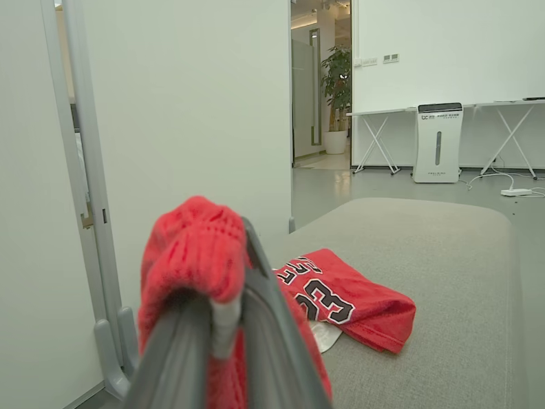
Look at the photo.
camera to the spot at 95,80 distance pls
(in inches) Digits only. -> 27.1
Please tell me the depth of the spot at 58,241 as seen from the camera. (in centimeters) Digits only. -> 64.1
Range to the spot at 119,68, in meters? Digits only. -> 0.735
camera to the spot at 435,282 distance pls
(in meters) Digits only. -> 0.660
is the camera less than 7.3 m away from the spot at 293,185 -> yes
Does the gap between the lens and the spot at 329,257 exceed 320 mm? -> yes
